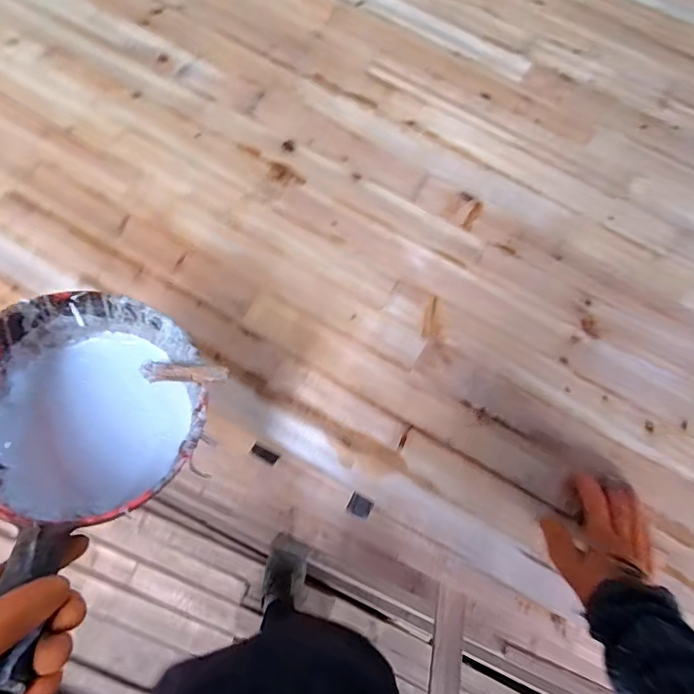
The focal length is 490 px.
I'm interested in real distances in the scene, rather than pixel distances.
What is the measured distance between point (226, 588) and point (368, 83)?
1.16 meters

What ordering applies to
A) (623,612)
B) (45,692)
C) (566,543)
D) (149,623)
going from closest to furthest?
1. (45,692)
2. (623,612)
3. (566,543)
4. (149,623)

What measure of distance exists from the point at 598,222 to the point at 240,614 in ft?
3.77

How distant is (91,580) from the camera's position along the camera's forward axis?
3.837ft

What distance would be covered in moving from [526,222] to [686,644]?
0.53 m

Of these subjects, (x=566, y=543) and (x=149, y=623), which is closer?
(x=566, y=543)

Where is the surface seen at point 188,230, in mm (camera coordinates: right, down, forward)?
(-224, -163, 689)

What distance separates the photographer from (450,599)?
0.77m

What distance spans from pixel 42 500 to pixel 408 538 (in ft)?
1.65

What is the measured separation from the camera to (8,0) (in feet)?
2.65

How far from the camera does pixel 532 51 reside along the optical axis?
829mm

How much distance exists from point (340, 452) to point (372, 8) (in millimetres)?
751

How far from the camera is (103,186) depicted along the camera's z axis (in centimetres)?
71.5

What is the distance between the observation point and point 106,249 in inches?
26.76

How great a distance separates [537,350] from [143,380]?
1.633 ft

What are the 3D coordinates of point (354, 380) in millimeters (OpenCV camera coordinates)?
(9, 44, 645)

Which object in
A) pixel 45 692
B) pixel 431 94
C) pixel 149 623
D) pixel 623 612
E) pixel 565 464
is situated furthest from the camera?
pixel 149 623

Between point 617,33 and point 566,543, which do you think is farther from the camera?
point 617,33

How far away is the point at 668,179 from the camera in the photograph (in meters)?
0.77

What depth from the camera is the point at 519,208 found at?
28.56 inches

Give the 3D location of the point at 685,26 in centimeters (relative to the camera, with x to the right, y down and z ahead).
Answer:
(58.6, -55.5, 84.6)

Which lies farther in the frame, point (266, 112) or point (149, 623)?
point (149, 623)

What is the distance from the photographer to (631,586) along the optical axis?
1.650ft
